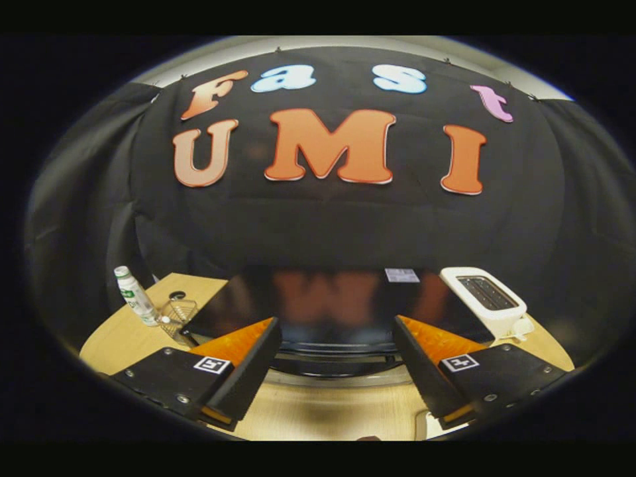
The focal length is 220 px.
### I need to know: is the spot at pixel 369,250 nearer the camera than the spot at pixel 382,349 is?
Nope

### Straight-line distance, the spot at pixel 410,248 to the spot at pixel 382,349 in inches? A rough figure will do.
Approximately 22 in

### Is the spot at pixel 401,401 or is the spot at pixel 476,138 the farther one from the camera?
The spot at pixel 476,138

